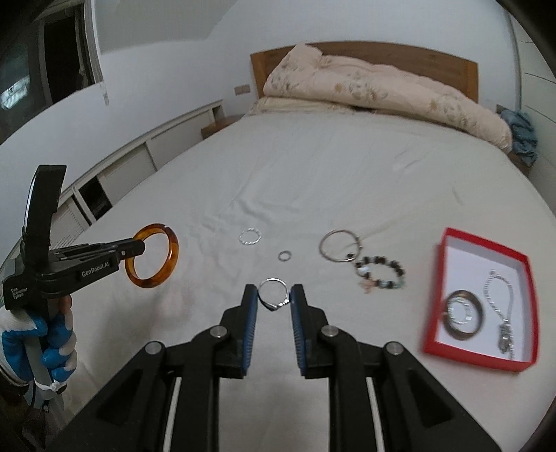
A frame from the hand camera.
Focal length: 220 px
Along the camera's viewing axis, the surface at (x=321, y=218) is 39.7 cm out.
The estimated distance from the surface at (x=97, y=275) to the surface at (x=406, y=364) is 20.0 cm.
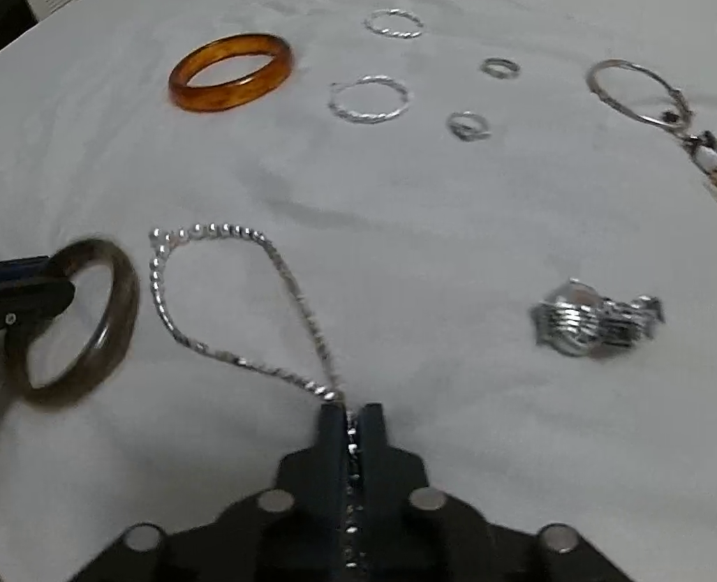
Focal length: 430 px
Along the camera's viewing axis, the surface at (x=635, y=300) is 12.7 cm out.
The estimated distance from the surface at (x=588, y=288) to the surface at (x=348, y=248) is 8.4 cm.
